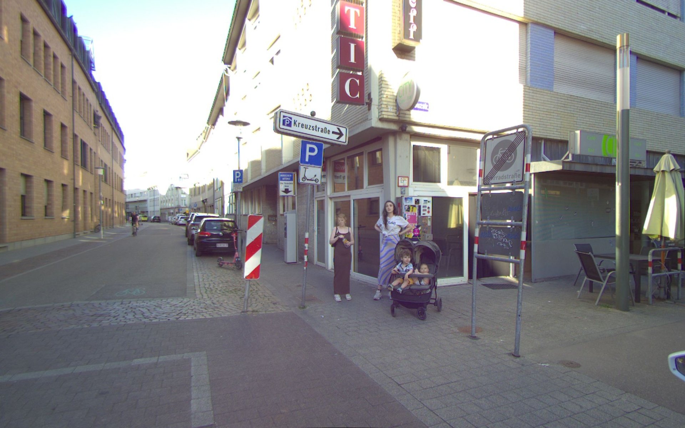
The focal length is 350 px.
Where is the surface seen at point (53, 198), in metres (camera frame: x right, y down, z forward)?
(-17.52, -1.04, 21.09)

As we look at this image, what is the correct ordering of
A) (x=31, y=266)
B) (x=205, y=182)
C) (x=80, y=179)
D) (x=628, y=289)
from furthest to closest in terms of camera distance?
(x=205, y=182), (x=80, y=179), (x=31, y=266), (x=628, y=289)

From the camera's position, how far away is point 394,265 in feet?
18.4

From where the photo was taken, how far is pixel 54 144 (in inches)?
842

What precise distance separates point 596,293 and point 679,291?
186cm

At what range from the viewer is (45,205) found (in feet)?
68.0

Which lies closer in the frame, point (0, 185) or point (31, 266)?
point (31, 266)

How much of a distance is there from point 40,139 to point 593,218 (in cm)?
2566

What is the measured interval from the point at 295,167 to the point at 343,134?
1.08 metres

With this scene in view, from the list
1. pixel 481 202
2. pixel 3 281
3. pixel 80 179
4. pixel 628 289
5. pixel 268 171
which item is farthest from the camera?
pixel 80 179

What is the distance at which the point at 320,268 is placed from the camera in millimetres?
9888

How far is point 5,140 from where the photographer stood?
1567 cm

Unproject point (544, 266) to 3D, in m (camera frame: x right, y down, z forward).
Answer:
(4.74, 1.15, 8.36)

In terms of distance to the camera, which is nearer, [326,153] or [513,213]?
[513,213]

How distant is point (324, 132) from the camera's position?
6.32 metres

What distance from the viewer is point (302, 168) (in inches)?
242

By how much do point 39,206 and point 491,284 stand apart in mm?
22928

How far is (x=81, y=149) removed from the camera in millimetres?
28772

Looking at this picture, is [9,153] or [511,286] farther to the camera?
[9,153]

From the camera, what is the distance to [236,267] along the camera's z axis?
18.3 feet

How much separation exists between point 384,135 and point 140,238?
19.1m

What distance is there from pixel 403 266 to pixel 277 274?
186 inches

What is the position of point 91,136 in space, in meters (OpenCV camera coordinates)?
(-23.03, -6.99, 31.90)
